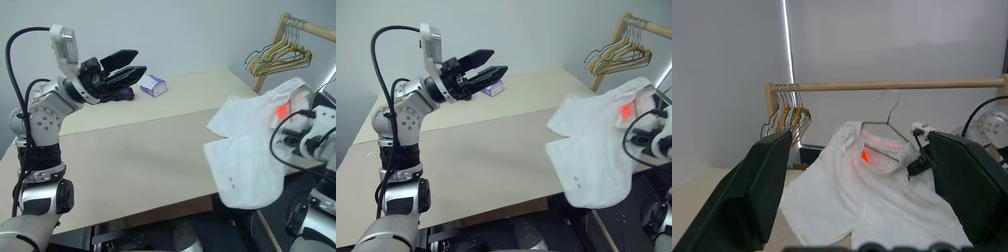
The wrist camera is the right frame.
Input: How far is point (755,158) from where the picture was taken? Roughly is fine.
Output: around 7 cm
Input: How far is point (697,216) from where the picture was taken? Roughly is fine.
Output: around 6 cm
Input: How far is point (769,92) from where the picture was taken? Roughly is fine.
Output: around 74 cm
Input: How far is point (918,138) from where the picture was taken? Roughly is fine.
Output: around 43 cm
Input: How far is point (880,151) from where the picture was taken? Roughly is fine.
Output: around 53 cm
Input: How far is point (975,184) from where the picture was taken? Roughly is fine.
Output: around 7 cm
